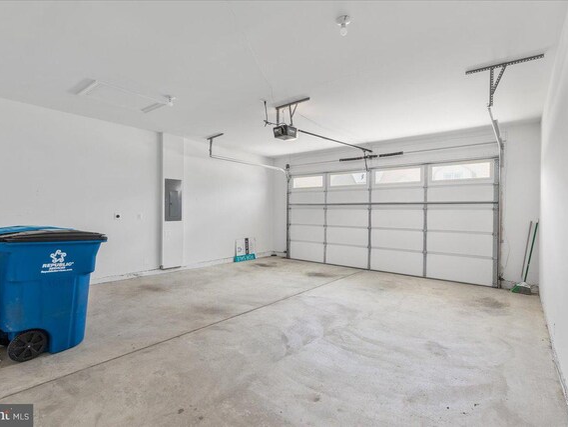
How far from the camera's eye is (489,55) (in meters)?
3.02

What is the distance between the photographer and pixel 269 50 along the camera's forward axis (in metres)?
2.95

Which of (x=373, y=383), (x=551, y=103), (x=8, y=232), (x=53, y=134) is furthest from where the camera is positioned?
(x=53, y=134)

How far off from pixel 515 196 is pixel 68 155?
25.7 feet

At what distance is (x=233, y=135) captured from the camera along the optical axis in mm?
6435

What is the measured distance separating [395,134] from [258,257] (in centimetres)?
487

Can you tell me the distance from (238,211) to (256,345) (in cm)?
540

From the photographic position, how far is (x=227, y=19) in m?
2.49

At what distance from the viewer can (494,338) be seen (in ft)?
10.5

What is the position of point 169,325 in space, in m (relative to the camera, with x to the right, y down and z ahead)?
(-1.34, 1.30, 3.49)

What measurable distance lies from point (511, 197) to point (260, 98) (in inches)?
189

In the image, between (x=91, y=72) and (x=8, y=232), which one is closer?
(x=8, y=232)

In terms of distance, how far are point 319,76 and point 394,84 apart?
0.97 m

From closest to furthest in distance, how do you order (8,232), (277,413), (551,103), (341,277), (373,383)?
(277,413) < (373,383) < (8,232) < (551,103) < (341,277)

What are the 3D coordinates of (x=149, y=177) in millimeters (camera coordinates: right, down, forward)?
(-2795, -747, 6206)

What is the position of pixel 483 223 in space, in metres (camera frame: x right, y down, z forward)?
(3.79, 0.19, 5.69)

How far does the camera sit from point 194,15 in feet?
8.00

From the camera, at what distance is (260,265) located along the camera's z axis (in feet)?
24.6

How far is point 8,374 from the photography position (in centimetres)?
242

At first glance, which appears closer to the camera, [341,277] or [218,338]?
[218,338]

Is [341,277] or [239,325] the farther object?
[341,277]

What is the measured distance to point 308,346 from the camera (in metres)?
3.00

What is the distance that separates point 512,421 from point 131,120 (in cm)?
625
